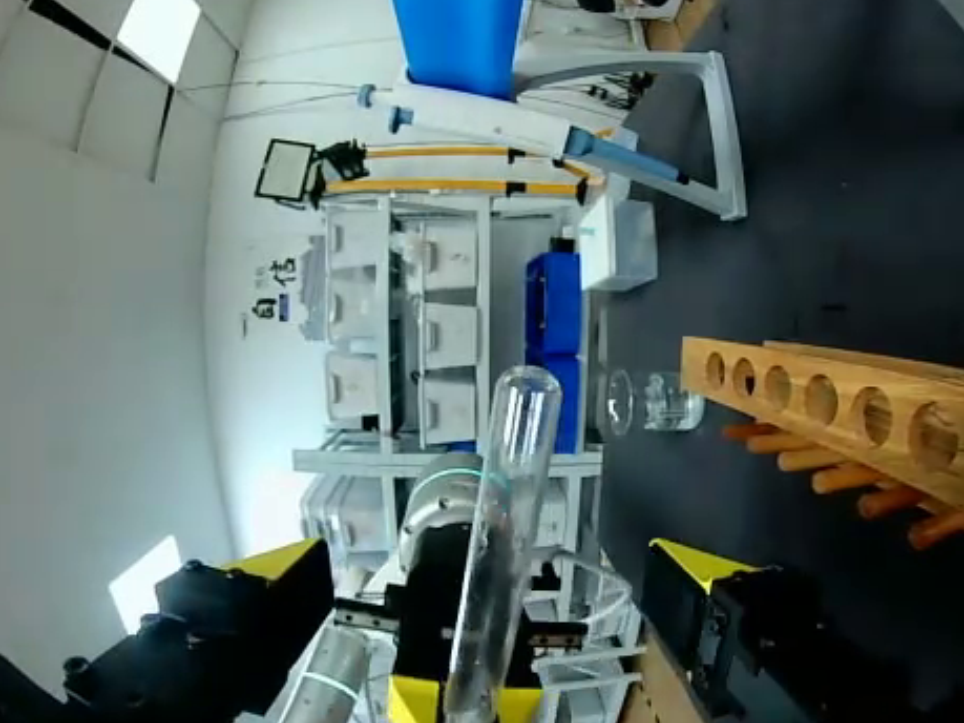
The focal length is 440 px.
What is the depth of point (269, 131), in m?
2.125
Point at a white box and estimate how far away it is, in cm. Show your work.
Location: (450, 328)
Endpoints: (449, 305), (449, 366)
Size in pixels = 366 - 305 = 61 px
True size ~ 24.3 cm
Distance from the camera = focal length * true size / size in pixels = 440 * 24.3 / 61 = 175.3 cm
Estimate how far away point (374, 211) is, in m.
1.731
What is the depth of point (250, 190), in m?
2.180
